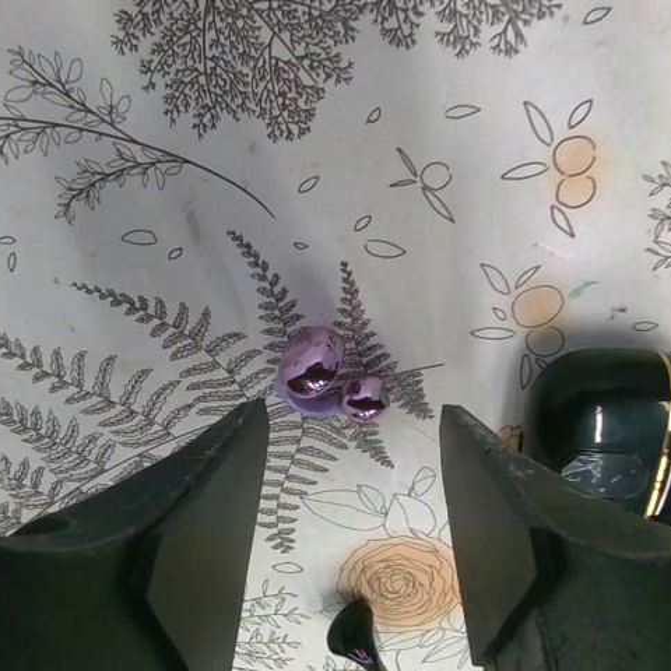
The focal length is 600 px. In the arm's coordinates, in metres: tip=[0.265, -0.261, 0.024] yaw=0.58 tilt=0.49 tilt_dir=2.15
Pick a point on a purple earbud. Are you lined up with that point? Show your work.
Purple earbud: at (313, 394)
Spot straight below the gripper: (350, 411)
Error right in the picture ≈ -0.009 m
Error up in the picture ≈ 0.005 m
Picture right, in the arm's axes = (cos(yaw), sin(yaw)) = (cos(0.58), sin(0.58)) = (0.836, 0.548)
Picture up, in the arm's axes = (-sin(yaw), cos(yaw)) = (-0.548, 0.836)
Move = error right × picture right + error up × picture up = -0.009 × (0.836, 0.548) + 0.005 × (-0.548, 0.836) = (-0.010, -0.001) m
New position = tip + move = (0.265, -0.261) + (-0.010, -0.001) = (0.255, -0.262) m
Length of the move = √((-0.010)² + (-0.001)²) = 0.010 m
Lined up (within 0.02 m)? 0.010 < 0.02, so yes
